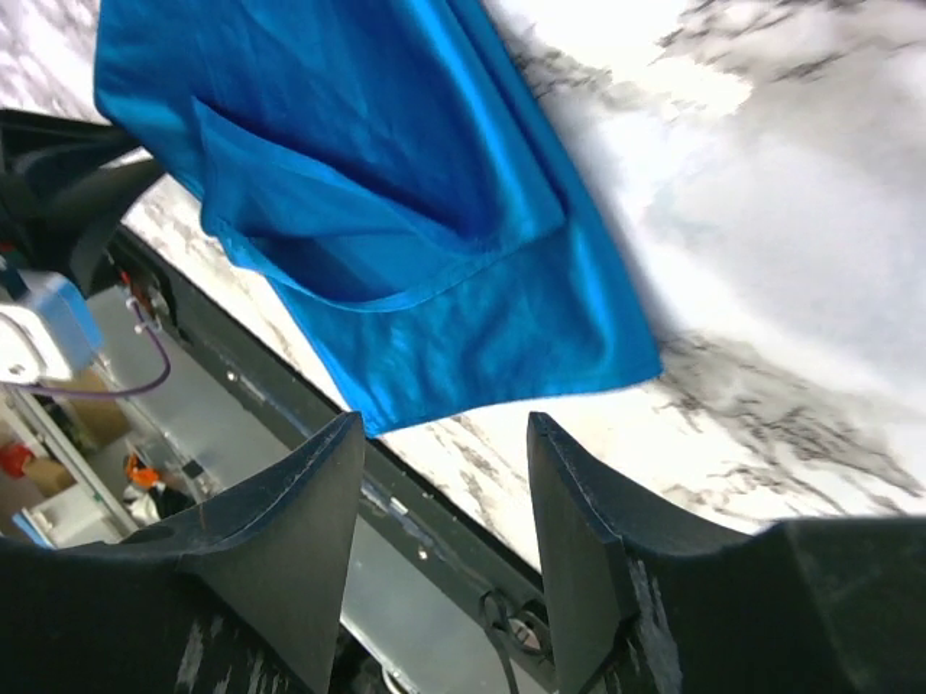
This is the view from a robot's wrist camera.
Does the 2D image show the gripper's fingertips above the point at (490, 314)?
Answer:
No.
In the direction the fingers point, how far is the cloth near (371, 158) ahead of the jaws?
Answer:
Around 11.3 centimetres forward.
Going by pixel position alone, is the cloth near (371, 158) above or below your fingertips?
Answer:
The cloth near (371, 158) appears above the fingertips in the image.
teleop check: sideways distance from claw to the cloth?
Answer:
For the cloth: 2.9 centimetres left.
